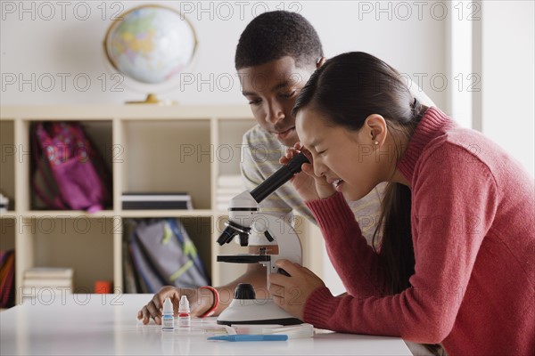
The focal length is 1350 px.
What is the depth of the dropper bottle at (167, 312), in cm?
210.8
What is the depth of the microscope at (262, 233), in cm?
211.4
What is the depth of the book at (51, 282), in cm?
388.8
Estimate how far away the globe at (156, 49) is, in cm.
383.5
